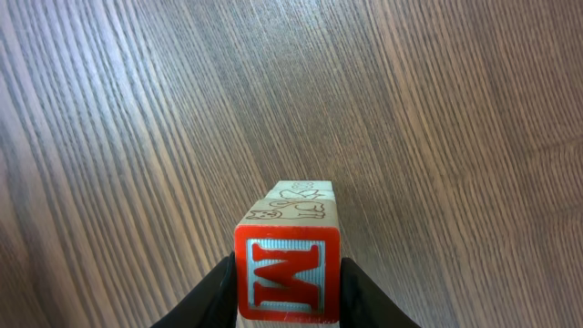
Input: How far above or below the gripper's pointing line does the animal-marked cube at column 286, row 231 sit in the in-hand camera?
Output: Move 18 mm up.
Input: What's the camera depth reading for the animal-marked cube at column 286, row 231?
Output: It's about 85 mm away.
